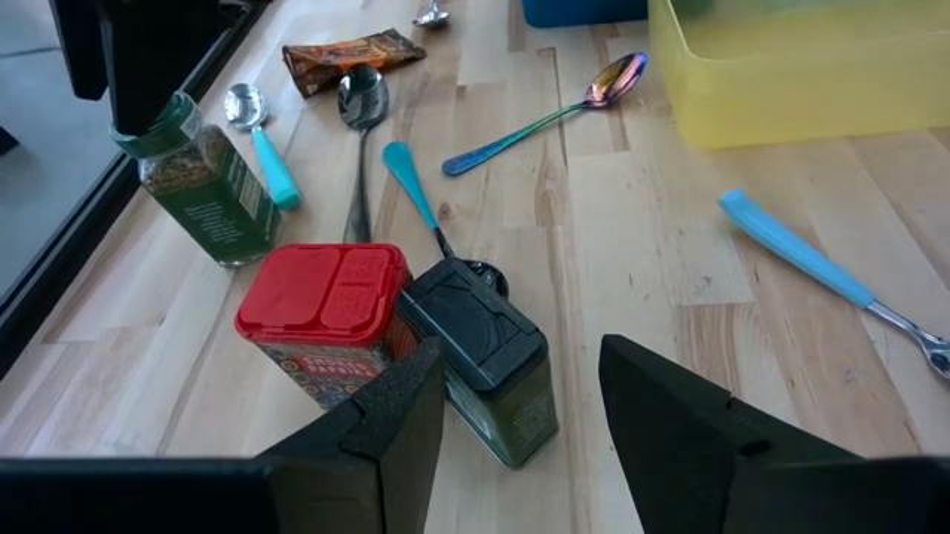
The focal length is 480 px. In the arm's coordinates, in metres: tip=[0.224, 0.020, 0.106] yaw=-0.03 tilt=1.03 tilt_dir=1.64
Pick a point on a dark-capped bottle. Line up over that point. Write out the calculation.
Dark-capped bottle: at (483, 356)
Where the gripper would land: (555, 493)
Offset right in the image ~ -0.017 m
Offset up in the image ~ 0.024 m
Image right, in the arm's axes = (cos(yaw), sin(yaw)) = (cos(-0.03), sin(-0.03)) = (1.000, -0.030)
Image up, in the arm's axes = (-sin(yaw), cos(yaw)) = (0.030, 1.000)
Move = offset right * image right + offset up * image up = -0.017 * (1.000, -0.030) + 0.024 * (0.030, 1.000) = (-0.016, 0.025) m
Goal = tip + move = (0.224, 0.020) + (-0.016, 0.025) = (0.208, 0.045) m
Length of the move = sqrt((-0.016)**2 + 0.025**2) = 0.030 m
Lined up to begin with (within 0.02 m)? 0.030 >= 0.02, so no
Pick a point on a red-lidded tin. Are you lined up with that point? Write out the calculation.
Red-lidded tin: at (328, 310)
Where the gripper would land: (555, 493)
Offset right in the image ~ -0.077 m
Offset up in the image ~ 0.050 m
Image right, in the arm's axes = (cos(yaw), sin(yaw)) = (cos(-0.03), sin(-0.03)) = (1.000, -0.030)
Image up, in the arm's axes = (-sin(yaw), cos(yaw)) = (0.030, 1.000)
Move = offset right * image right + offset up * image up = -0.077 * (1.000, -0.030) + 0.050 * (0.030, 1.000) = (-0.075, 0.052) m
Goal = tip + move = (0.224, 0.020) + (-0.075, 0.052) = (0.149, 0.072) m
Length of the move = sqrt((-0.075)**2 + 0.052**2) = 0.091 m
Lined up (within 0.02 m)? 0.091 >= 0.02, so no
